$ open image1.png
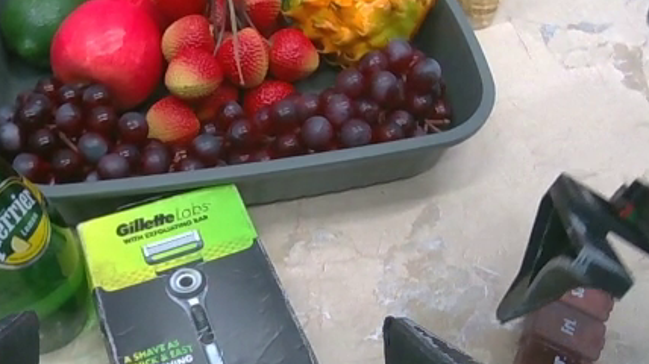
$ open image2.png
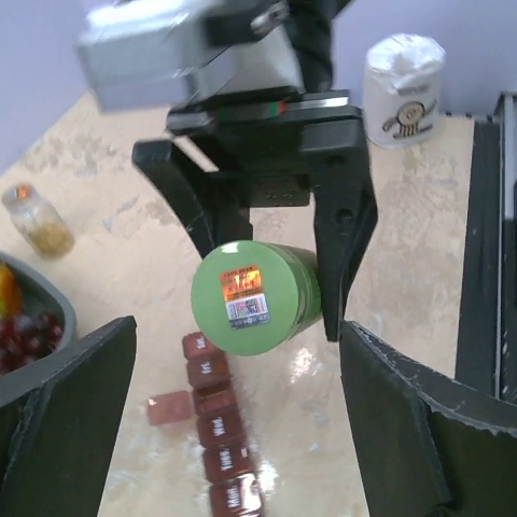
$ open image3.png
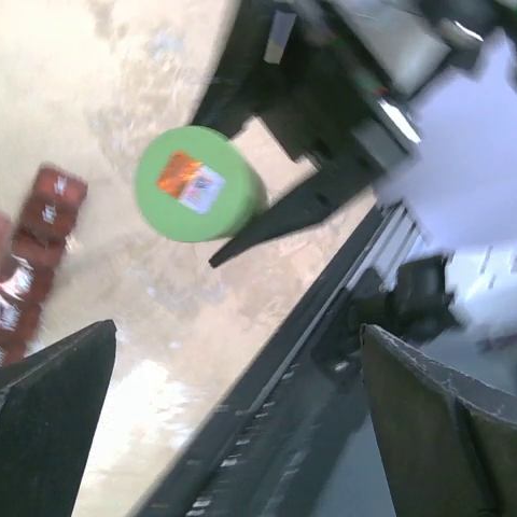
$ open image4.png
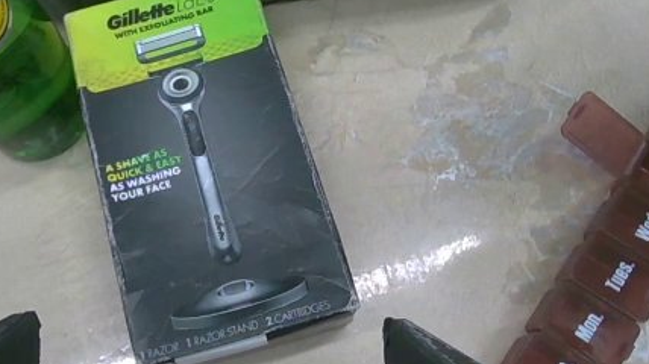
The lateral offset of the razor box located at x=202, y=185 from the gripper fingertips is one centimetre to the left.
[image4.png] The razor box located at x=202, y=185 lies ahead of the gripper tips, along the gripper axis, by eleven centimetres.
